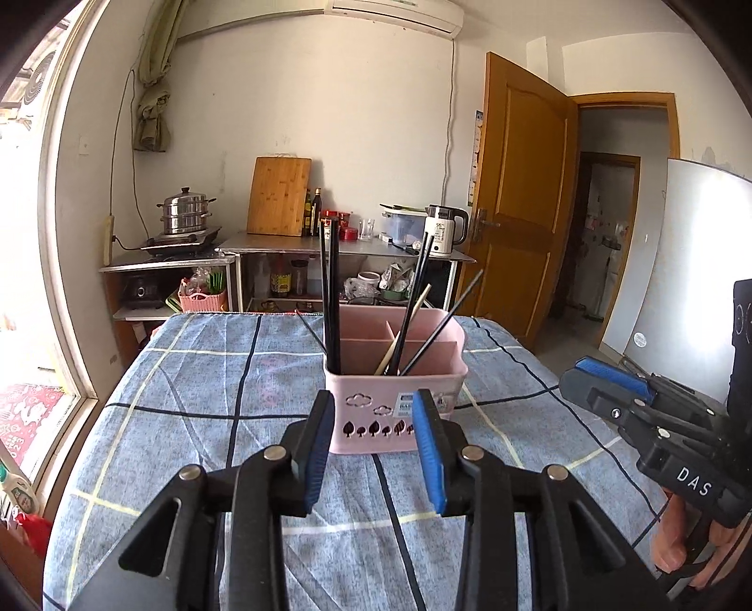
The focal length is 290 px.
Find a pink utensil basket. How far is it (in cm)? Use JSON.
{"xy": [377, 403], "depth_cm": 27.8}
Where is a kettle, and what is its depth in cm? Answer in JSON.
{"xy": [440, 223], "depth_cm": 124.4}
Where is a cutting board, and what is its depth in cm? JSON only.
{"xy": [280, 179], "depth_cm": 134.5}
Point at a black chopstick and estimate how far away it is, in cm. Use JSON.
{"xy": [421, 351], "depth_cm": 26.3}
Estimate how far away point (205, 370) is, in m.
0.39
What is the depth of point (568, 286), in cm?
284.9
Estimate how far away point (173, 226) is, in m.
1.05
